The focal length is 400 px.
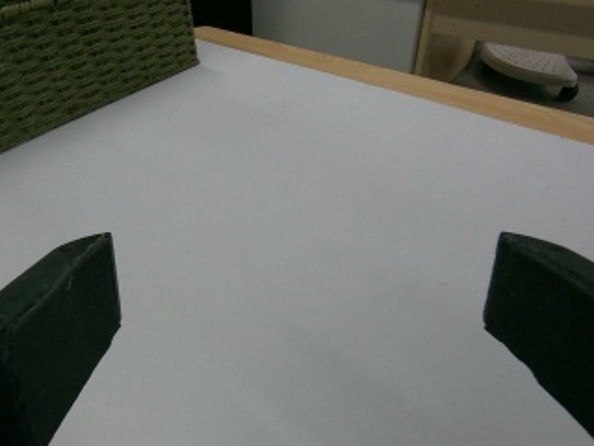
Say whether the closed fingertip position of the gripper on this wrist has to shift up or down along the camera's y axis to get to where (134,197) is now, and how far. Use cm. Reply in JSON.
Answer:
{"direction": "up", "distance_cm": 2.7}

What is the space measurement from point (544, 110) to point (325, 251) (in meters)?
0.34

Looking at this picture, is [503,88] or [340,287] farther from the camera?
[503,88]

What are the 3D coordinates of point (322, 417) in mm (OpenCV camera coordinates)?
(12, 96, 200)

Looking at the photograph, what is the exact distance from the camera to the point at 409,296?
0.25 metres

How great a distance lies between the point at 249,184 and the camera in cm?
33.8

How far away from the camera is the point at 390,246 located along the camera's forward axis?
28.5cm

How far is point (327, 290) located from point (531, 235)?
0.493ft

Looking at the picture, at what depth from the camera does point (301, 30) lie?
169.5 cm

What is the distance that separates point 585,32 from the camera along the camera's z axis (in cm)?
119.2

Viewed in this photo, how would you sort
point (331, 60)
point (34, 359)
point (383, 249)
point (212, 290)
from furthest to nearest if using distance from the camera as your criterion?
point (331, 60) > point (383, 249) > point (212, 290) > point (34, 359)

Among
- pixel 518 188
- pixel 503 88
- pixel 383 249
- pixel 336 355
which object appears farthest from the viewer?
pixel 503 88

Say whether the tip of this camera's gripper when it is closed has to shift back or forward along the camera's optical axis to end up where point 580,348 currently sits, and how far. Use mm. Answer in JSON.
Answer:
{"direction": "back", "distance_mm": 38}

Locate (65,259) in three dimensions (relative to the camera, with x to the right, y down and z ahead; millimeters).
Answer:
(-44, 7, 74)

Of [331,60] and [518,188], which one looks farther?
[331,60]

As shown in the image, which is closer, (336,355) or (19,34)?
(336,355)

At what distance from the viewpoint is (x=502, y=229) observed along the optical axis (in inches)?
11.63

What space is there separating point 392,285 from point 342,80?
30.4cm

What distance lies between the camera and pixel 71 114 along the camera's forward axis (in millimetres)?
425

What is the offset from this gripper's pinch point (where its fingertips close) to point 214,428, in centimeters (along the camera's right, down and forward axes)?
(-4.0, 9.4, 8.2)

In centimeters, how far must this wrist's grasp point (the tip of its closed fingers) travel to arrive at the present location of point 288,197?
21.4

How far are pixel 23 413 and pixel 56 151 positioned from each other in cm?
39.5

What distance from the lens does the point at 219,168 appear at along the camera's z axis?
1.172 feet

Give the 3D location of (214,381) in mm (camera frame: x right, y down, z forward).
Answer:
(-44, 85, 213)

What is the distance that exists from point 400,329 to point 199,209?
0.17 metres

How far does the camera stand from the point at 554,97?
169.3 cm

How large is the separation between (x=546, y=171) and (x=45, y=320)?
1.229ft
